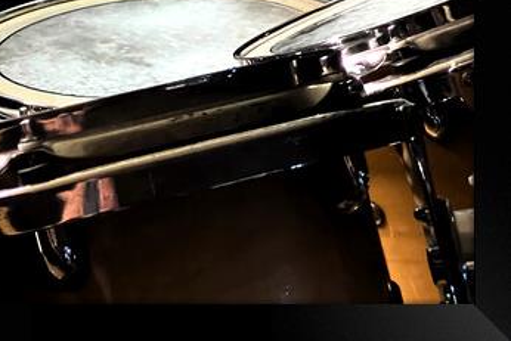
**Question:** How far off is the chrome drum hoop at 377,43 from whoever took this picture?
[1] 0.81 m [2] 1.29 m
**Answer:** 2

**Question:** Estimate how far from the lens the drum kit at 112,111 is.
[1] 1.84 m [2] 1.24 m [3] 0.83 m [4] 2.74 m
**Answer:** 2

**Question:** How far from the camera would you say the spot at 176,163 is?
[1] 1.22 m [2] 0.66 m
**Answer:** 1

**Question:** What's the distance from my viewpoint to the spot at 201,138?
[1] 1.24 m [2] 0.82 m [3] 0.55 m
**Answer:** 1

**Question:** How far does the spot at 225,213 lie from the point of view of this shot?
[1] 1.24 m [2] 0.60 m [3] 0.29 m [4] 2.58 m
**Answer:** 1

**Question:** Distance of the spot at 284,146 from the lens?
[1] 1.22 m [2] 2.63 m
**Answer:** 1

